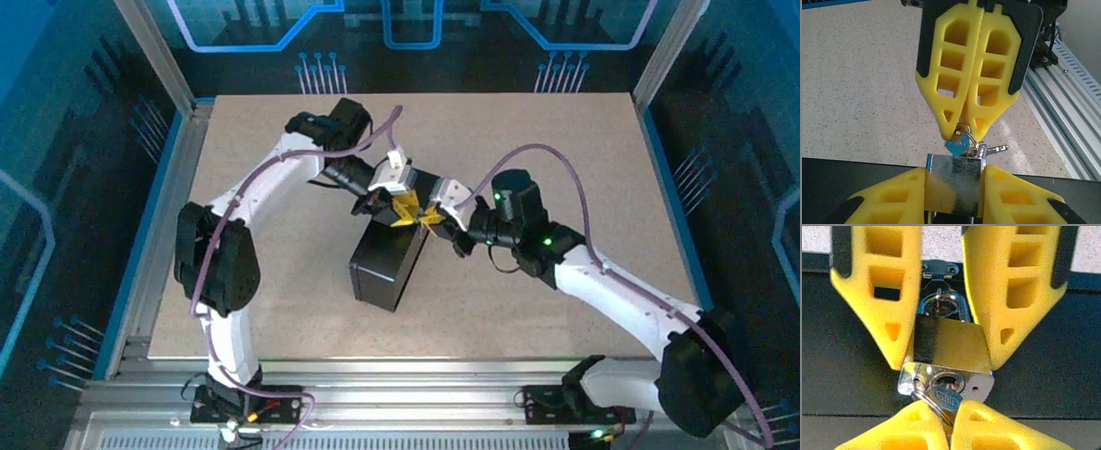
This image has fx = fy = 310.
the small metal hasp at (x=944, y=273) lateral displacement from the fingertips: Left by 0.3cm.
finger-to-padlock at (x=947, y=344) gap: 2.3cm.
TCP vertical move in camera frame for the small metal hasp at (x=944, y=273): Up.
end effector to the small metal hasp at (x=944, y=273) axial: 7.6cm.
